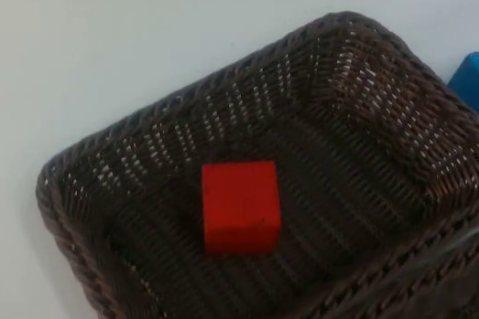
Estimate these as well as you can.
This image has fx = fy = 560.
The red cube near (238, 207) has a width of 0.050 metres.
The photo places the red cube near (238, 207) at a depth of 0.364 metres.
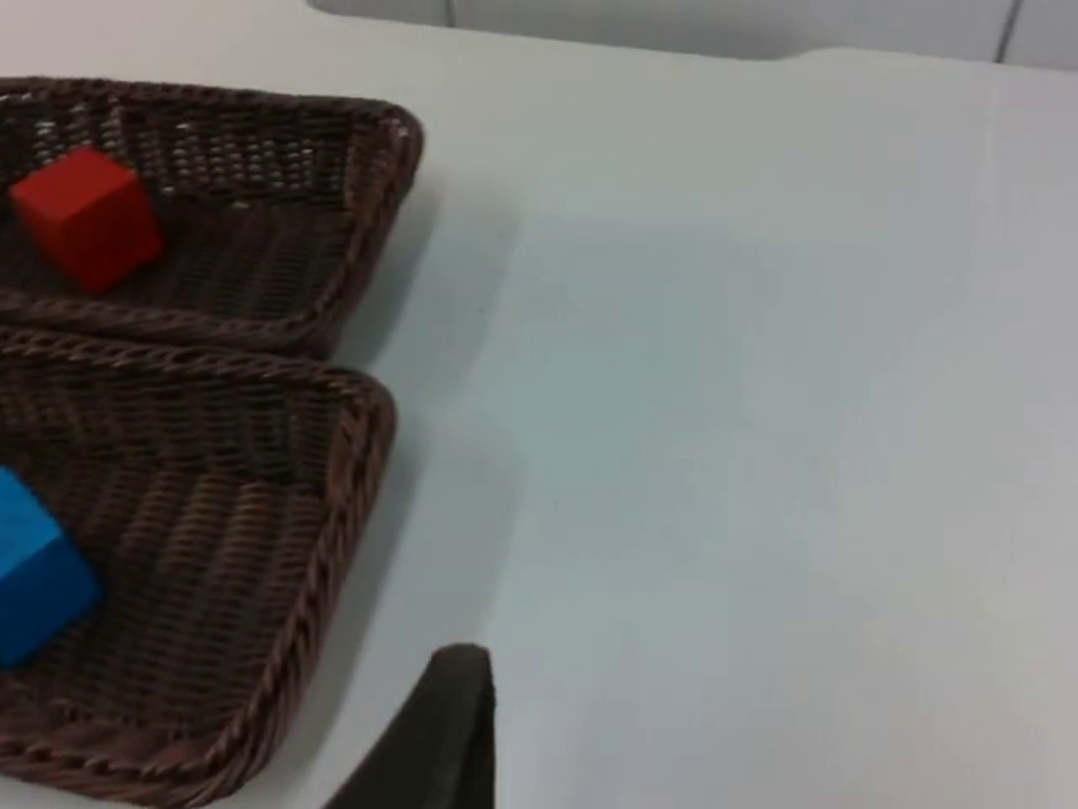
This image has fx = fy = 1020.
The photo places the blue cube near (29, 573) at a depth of 0.400 metres.
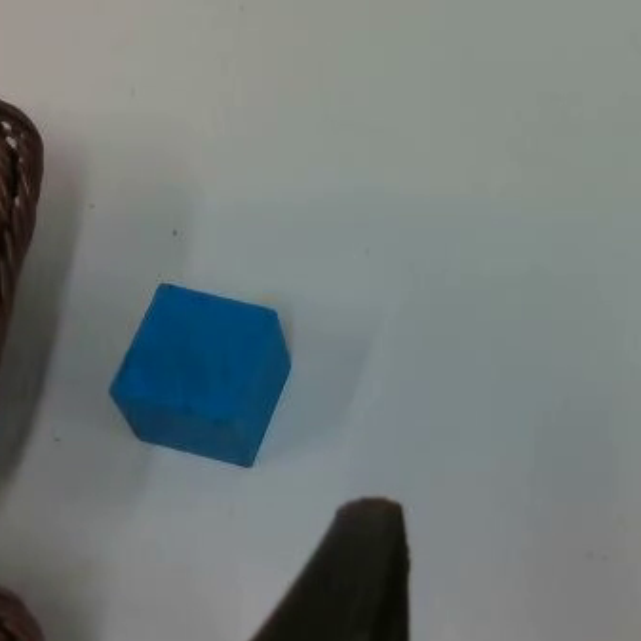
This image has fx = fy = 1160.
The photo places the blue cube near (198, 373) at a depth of 0.435 metres.
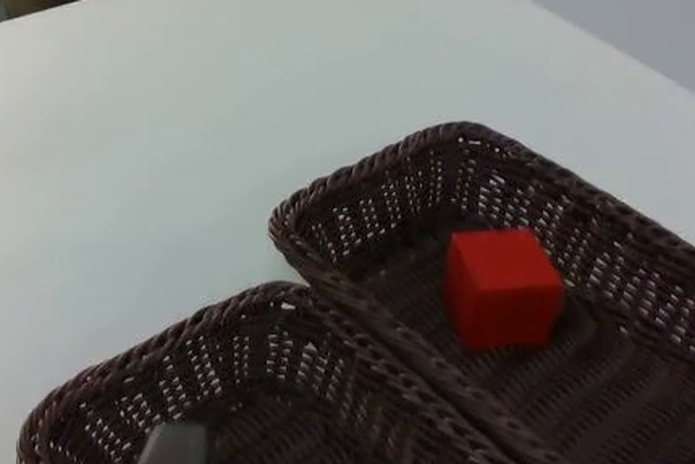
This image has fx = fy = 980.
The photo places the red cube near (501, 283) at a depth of 0.549 metres.
